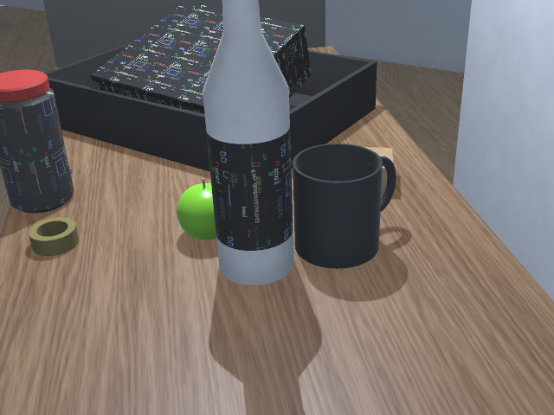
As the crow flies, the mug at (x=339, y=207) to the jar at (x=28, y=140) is 13.9 inches.
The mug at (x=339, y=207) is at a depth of 25.6 inches.
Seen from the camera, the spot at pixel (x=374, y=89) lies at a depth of 40.8 inches.
